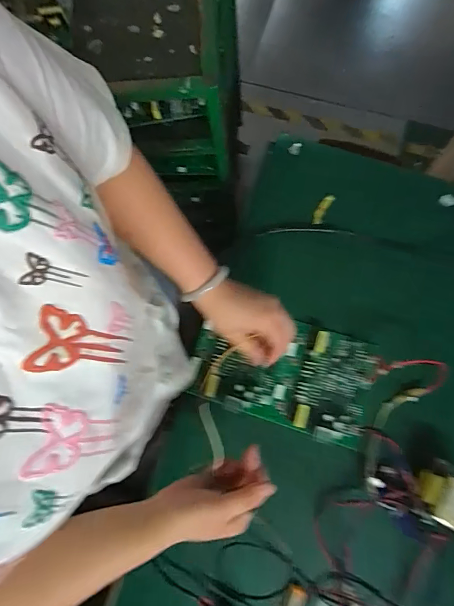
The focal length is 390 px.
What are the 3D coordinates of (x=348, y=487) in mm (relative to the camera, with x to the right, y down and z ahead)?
(169, 250, 551)

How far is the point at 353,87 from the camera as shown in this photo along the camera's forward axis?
65.03 inches

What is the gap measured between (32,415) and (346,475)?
451mm

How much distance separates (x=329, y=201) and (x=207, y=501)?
1.559ft

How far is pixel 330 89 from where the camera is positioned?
1.691 m

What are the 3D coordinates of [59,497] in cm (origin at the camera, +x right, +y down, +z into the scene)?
(-10.5, 12.2, 26.5)

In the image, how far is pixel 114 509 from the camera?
0.431 metres

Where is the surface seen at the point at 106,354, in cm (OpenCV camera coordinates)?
(-8.2, 3.4, 28.0)

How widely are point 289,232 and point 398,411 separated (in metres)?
0.313

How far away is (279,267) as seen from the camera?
24.94 inches

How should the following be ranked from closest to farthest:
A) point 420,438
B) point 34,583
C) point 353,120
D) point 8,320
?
point 8,320, point 34,583, point 420,438, point 353,120

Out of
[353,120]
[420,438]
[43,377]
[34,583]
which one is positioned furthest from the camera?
[353,120]

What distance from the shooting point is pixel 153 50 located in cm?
54.0

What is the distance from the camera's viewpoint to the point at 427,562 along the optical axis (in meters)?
0.533

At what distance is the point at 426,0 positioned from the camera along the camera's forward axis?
64.69 inches

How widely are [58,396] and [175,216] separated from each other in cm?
24.3

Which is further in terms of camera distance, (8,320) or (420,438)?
(420,438)

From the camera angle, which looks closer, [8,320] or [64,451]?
[8,320]

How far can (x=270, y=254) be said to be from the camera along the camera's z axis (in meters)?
0.637

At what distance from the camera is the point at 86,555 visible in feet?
1.293

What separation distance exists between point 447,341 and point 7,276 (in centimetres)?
58.5

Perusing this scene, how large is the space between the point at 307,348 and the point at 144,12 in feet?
1.792

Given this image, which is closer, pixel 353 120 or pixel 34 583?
pixel 34 583
